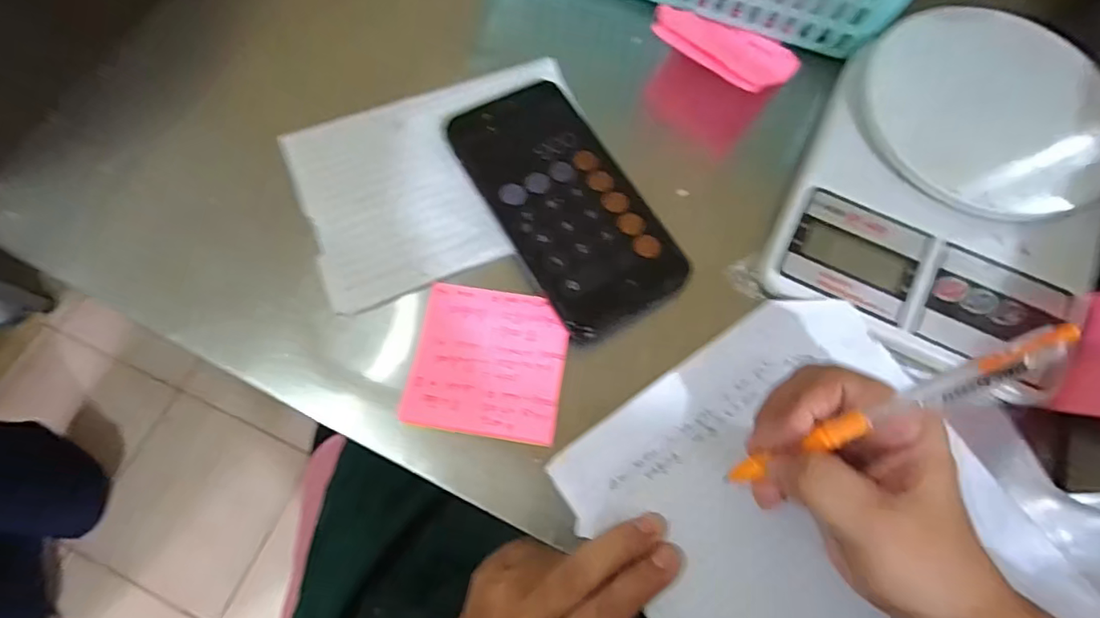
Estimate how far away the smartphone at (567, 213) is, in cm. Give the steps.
Opposite edges: (501, 96), (640, 317)
True size parallel to the image plane ≈ 14.9 cm
Size in pixels = √((640 - 501)² + (317 - 96)²) = 261 px
Focal length ≈ 550 px
Depth = focal length · true size / size in pixels = 550 · 14.9 / 261 = 31.4 cm
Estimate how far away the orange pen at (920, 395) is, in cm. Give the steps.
Opposite edges: (729, 480), (1080, 331)
True size parallel to the image plane ≈ 14.7 cm
Size in pixels = √((1080 - 729)² + (480 - 331)²) = 381 px
Depth = focal length · true size / size in pixels = 550 · 14.7 / 381 = 21.2 cm
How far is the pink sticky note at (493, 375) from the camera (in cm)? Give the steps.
Opposite edges: (414, 351), (563, 375)
True size parallel to the image plane ≈ 7.8 cm
Size in pixels = √((563 - 414)² + (375 - 351)²) = 151 px
Depth = focal length · true size / size in pixels = 550 · 7.8 / 151 = 28.4 cm
